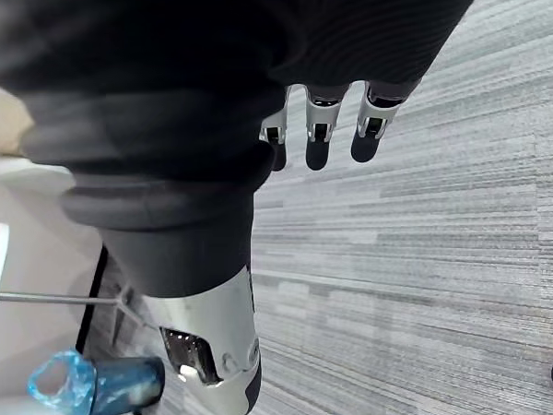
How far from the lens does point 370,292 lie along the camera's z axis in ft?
2.102

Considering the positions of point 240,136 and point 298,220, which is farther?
point 298,220

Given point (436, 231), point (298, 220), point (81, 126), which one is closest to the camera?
point (81, 126)

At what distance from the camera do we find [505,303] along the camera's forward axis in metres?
0.497

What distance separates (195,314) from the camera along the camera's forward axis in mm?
71

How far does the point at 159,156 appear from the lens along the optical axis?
5.1 centimetres

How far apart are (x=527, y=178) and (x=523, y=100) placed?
167mm

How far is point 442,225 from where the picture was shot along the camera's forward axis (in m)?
0.596

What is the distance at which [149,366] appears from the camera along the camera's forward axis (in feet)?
3.509

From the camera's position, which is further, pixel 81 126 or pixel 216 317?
pixel 216 317

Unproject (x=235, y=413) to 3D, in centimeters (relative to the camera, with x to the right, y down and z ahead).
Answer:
(-1.4, 6.8, 8.9)

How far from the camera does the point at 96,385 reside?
0.974 meters

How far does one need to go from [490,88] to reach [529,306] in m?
0.449

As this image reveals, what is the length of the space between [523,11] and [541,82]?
0.183 meters

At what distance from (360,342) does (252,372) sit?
624mm

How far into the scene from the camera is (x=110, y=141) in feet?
0.162

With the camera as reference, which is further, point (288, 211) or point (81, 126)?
point (288, 211)

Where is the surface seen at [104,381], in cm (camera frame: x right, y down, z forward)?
(-63.8, 64.4, 99.4)

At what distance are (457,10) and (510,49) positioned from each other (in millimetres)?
766

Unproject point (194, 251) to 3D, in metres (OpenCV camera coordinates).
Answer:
(-0.019, 0.010, 0.063)

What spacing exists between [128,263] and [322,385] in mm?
724

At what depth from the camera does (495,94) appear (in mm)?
602

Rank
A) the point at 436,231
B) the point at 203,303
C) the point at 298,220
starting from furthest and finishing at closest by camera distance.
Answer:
1. the point at 298,220
2. the point at 436,231
3. the point at 203,303
